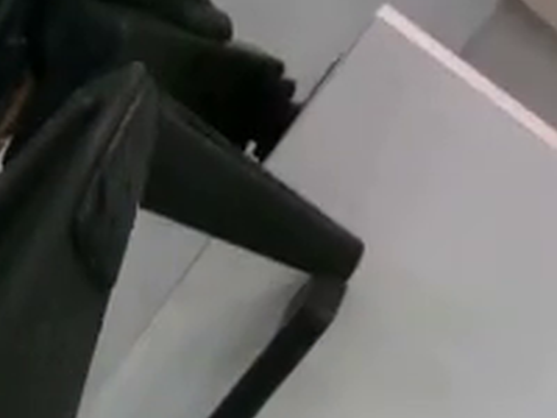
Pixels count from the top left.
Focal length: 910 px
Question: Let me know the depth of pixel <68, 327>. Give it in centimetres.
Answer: approx. 9.9 cm

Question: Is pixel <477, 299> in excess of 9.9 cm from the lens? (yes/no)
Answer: yes

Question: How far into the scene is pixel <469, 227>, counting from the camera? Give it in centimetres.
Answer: approx. 23.3 cm

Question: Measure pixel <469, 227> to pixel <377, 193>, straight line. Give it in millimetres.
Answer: approx. 26 mm

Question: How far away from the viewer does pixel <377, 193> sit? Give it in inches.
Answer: approx. 9.4 in

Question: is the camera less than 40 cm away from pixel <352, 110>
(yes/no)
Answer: yes

